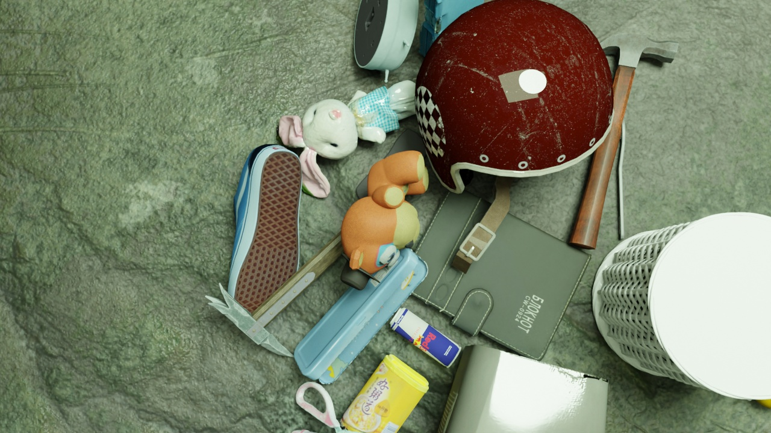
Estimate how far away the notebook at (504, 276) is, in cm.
72.9
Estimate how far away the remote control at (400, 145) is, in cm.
76.1
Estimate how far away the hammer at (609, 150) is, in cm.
73.1
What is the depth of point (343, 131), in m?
0.671
